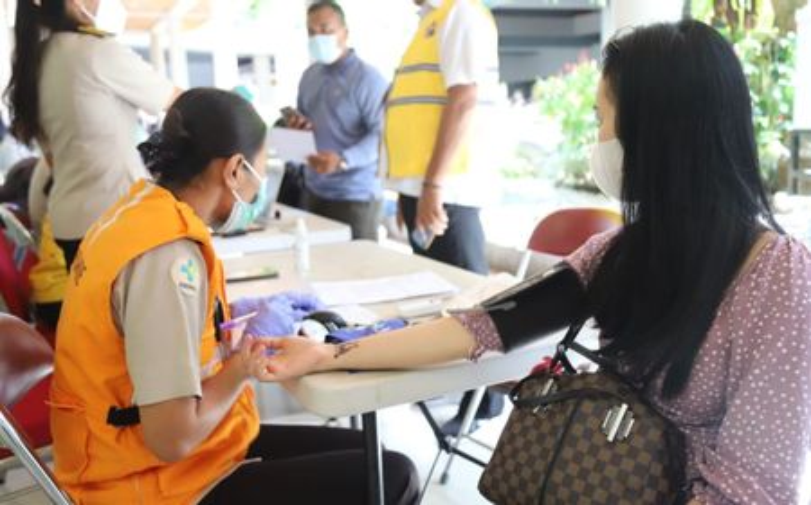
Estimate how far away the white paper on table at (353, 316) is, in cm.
161.0
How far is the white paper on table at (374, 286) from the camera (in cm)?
180.0
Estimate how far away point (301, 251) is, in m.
2.120
